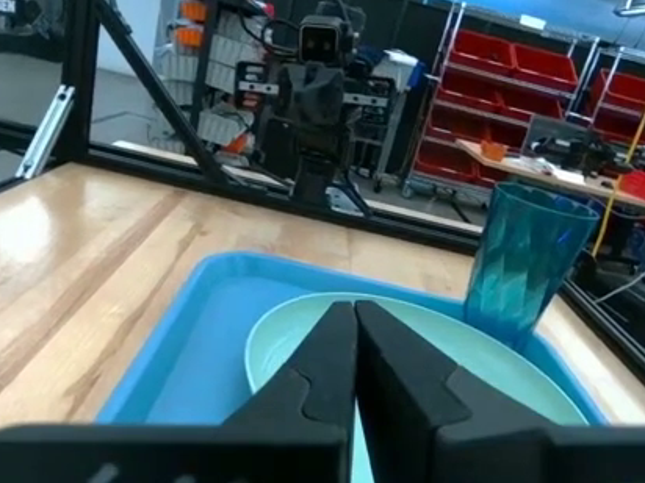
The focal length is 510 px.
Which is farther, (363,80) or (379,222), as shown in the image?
(379,222)

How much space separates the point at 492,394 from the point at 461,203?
3.867 meters

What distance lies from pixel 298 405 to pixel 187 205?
25.00 inches

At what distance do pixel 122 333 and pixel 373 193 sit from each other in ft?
10.289

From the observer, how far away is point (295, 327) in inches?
15.90

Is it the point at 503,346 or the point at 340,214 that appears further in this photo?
the point at 340,214

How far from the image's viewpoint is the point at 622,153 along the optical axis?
8.489 feet

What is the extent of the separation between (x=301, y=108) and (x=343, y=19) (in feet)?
0.485

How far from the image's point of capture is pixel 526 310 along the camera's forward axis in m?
0.451

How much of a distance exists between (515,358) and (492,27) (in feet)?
12.408

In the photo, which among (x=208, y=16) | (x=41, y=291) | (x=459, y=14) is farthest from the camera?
(x=459, y=14)

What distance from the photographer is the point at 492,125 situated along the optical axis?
3687mm

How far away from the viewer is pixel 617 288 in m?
2.847

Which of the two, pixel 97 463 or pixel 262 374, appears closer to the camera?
pixel 97 463

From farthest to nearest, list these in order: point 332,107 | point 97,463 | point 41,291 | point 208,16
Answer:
point 208,16
point 332,107
point 41,291
point 97,463

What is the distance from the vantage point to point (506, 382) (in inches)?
16.32

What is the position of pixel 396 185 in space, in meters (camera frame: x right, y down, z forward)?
(0.549, -0.421, 3.786)

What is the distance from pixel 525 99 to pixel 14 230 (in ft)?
12.344

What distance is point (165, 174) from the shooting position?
72.7 centimetres

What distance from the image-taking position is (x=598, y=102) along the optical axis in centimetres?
364.6

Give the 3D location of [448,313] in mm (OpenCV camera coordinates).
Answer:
(127, 73, 519)

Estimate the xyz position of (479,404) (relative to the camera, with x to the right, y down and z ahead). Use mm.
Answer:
(19, 20, 63)

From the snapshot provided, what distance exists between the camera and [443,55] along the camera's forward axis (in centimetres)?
359.3
